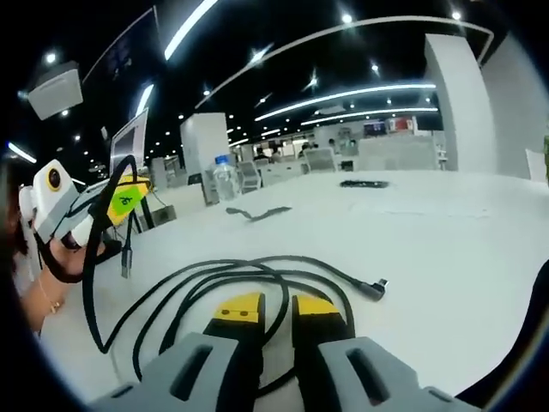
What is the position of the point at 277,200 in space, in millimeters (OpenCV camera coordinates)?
(-19, -16, 483)

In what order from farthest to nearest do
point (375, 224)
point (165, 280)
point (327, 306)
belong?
point (375, 224) > point (165, 280) > point (327, 306)

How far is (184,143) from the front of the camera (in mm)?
4159

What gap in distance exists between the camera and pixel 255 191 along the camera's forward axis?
696 millimetres

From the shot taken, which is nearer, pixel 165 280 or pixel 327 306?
pixel 327 306

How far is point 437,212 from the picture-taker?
0.23 m

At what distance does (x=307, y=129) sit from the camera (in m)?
5.08

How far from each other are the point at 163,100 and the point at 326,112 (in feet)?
14.56

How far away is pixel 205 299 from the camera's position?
0.14 metres

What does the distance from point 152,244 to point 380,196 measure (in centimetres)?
50.5

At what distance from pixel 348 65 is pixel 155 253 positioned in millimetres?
4350

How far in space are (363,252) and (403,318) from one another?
0.10 m

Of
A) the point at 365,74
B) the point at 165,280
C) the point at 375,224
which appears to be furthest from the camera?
the point at 365,74

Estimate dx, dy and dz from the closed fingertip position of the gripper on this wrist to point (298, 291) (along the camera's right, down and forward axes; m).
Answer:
(0.001, 0.016, 0.013)

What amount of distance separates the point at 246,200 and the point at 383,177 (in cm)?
49.5

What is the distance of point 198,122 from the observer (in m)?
3.91

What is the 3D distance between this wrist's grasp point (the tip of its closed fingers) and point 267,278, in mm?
50

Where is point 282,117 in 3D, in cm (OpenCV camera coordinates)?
(-6.1, -263.8, 492.2)

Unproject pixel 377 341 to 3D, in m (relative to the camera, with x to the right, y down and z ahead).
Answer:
(0.057, 0.083, 0.078)

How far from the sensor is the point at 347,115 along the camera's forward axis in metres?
4.62

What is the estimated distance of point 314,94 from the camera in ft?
13.87

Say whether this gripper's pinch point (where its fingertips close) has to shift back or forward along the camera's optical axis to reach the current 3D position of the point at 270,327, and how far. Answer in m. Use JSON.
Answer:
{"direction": "back", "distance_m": 0.023}

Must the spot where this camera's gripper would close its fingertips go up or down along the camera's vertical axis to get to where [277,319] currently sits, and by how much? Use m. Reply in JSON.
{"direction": "down", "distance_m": 0.024}

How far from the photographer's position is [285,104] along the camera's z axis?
4615 mm

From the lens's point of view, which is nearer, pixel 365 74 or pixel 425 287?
pixel 425 287

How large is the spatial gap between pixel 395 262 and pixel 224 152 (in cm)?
487.3

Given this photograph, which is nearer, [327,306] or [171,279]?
[327,306]
